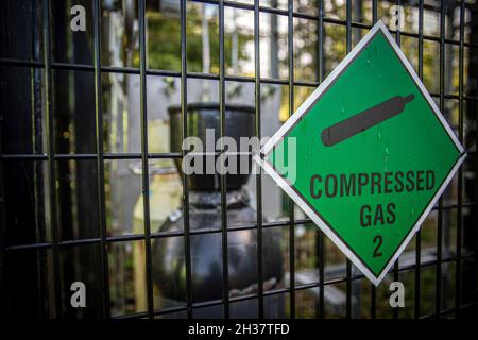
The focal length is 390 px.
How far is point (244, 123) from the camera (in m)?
0.694
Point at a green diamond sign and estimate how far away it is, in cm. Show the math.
Pixel: (365, 155)
Edges: (359, 268), (380, 21)
Size in the image = √((380 - 359)² + (268 - 21)²) = 248 px
Real size ≈ 33.0 cm
Depth = focal length × real size / size in the image = 390 × 33.0 / 248 = 51.9 cm
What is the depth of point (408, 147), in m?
0.541
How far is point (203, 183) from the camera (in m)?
0.722
